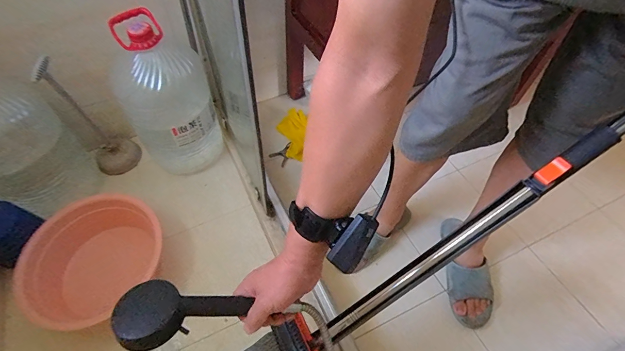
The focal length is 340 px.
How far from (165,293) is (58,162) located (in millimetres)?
697

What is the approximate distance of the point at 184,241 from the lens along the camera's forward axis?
94.8cm

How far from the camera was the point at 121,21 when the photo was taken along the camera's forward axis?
0.797m

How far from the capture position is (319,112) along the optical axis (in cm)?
34.8

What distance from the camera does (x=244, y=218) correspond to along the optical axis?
1.009 metres

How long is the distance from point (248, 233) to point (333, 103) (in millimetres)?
713

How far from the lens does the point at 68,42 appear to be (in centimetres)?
85.2

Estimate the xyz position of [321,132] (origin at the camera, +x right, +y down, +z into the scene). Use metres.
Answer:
(0.009, -0.046, 0.354)

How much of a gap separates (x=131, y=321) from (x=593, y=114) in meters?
0.753

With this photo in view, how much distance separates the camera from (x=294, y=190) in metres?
1.106

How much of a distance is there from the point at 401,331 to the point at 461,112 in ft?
1.887

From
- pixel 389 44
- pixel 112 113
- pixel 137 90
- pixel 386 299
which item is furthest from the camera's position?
pixel 112 113

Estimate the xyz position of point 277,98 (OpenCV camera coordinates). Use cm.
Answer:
(-14.2, -30.9, 132.0)

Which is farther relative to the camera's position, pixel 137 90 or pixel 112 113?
pixel 112 113

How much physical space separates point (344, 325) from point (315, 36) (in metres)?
0.838

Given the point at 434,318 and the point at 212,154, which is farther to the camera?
the point at 212,154

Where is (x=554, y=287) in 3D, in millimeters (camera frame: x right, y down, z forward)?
(668, 309, 979)

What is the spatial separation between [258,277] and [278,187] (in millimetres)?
667

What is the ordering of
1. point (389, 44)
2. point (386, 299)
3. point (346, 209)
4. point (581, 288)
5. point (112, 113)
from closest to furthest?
1. point (389, 44)
2. point (346, 209)
3. point (386, 299)
4. point (581, 288)
5. point (112, 113)

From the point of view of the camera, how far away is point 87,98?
3.194ft

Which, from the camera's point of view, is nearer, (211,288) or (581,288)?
(211,288)

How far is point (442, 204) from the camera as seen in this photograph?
1125 millimetres

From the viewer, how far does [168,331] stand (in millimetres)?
410
